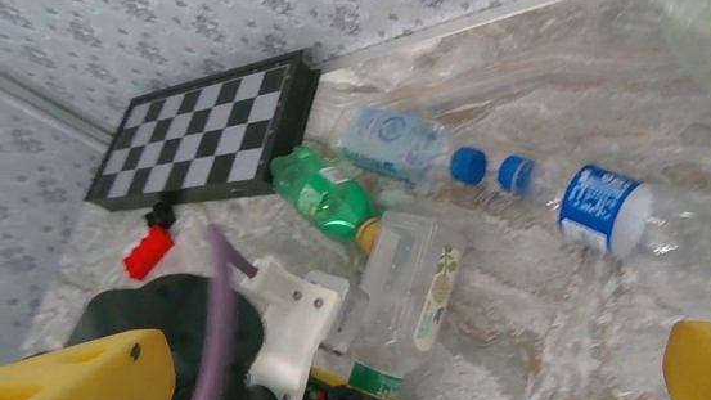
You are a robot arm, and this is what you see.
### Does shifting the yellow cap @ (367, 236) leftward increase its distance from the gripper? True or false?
true

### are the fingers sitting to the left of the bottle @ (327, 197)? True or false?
false

